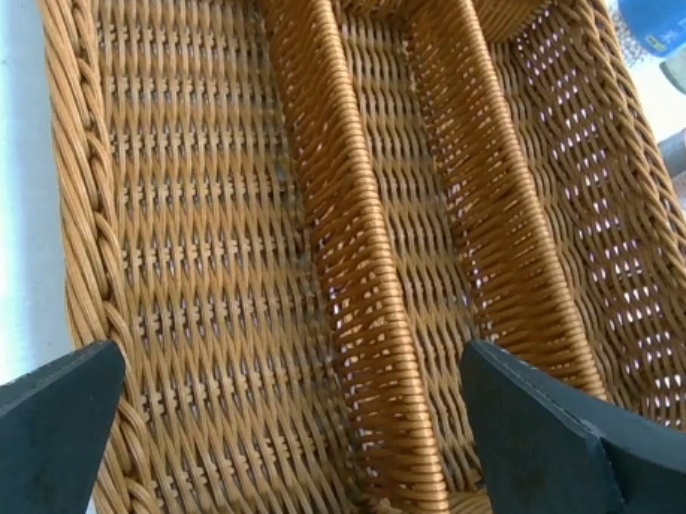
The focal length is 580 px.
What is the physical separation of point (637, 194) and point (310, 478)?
0.226 metres

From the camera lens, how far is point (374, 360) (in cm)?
21.7

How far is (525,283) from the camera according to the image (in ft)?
0.869

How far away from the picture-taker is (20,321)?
199 mm

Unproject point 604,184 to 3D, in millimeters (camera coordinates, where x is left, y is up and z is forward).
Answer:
(-144, 40, 332)

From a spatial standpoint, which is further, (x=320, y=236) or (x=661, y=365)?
(x=661, y=365)

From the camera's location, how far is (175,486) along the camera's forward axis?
198mm

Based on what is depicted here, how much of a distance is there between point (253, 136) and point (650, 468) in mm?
225

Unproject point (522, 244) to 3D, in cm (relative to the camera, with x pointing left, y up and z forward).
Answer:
(-7.9, 0.5, 26.5)

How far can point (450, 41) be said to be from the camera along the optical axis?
30.2 cm

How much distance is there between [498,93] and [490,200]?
1.95 inches

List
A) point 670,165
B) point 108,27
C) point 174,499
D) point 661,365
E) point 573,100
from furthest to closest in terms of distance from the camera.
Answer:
point 670,165 → point 573,100 → point 661,365 → point 108,27 → point 174,499

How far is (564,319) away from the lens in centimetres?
24.7

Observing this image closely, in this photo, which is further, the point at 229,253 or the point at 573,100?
the point at 573,100

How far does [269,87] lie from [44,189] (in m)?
0.113

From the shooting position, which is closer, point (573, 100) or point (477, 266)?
point (477, 266)

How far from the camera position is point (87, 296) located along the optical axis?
0.516 feet

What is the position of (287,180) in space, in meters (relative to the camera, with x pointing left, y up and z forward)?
(0.025, 0.035, 0.264)

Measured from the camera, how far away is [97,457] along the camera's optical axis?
0.130 meters

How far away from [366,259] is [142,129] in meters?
0.107

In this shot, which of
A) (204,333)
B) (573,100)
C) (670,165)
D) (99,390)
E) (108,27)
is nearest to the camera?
(99,390)

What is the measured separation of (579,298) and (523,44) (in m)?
0.162

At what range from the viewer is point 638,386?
314 millimetres
